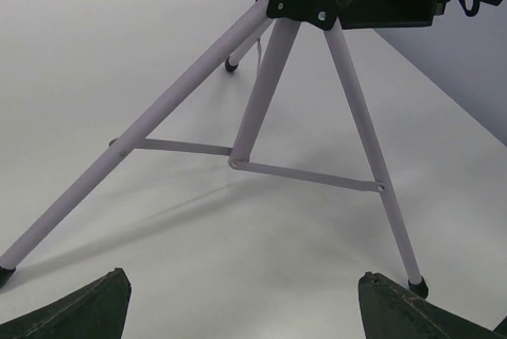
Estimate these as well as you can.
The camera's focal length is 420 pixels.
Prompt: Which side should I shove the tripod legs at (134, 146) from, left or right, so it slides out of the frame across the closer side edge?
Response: Right.

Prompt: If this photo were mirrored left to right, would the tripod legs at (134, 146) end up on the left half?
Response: No.

